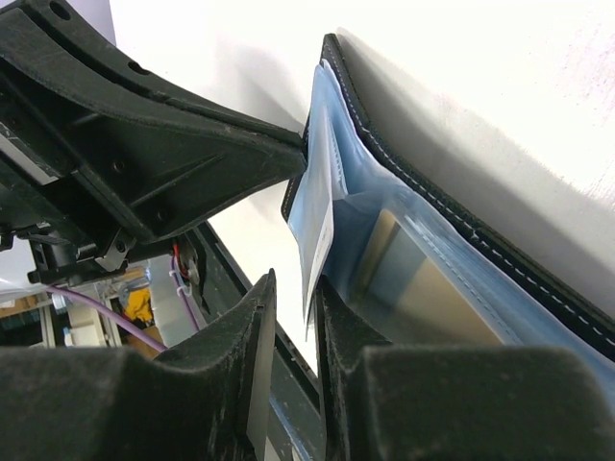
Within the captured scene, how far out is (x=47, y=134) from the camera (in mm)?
139

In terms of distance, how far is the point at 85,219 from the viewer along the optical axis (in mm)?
163

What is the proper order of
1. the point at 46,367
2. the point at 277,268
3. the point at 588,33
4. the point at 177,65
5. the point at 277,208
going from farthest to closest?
the point at 177,65, the point at 277,268, the point at 277,208, the point at 588,33, the point at 46,367

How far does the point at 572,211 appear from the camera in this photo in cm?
9.1

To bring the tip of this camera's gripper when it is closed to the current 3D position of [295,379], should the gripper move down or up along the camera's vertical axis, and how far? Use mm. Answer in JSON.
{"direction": "down", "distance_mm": 89}

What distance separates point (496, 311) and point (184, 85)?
12.33 inches

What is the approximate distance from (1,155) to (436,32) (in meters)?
0.155

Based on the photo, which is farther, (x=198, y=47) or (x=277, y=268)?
(x=198, y=47)

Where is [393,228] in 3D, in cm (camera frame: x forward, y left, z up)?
(11.3, -2.5, 0.1)

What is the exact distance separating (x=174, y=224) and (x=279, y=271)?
85 millimetres

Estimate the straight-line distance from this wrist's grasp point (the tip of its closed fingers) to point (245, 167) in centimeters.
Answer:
5.8

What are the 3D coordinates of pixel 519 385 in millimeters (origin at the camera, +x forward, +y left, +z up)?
(32, -18, -13)

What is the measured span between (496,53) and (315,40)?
84 mm

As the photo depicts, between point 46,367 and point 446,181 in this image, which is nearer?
point 46,367

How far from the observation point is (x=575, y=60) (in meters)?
0.084

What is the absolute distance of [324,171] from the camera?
13.3cm

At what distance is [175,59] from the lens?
0.322 meters

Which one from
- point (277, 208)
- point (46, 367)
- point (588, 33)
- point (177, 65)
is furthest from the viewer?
point (177, 65)

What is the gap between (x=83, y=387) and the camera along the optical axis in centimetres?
3.3

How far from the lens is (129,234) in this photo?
17.7 cm

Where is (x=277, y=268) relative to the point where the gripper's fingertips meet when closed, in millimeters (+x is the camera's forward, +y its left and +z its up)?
(99, 16, -4)

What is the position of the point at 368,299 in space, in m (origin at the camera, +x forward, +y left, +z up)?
(0.135, -0.021, -0.024)

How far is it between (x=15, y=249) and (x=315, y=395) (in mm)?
321

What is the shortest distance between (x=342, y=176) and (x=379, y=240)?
2.4 cm

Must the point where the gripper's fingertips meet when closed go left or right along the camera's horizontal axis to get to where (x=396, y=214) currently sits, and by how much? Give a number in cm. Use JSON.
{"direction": "right", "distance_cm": 3.1}

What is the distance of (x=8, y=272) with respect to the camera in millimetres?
356

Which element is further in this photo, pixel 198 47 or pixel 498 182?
pixel 198 47
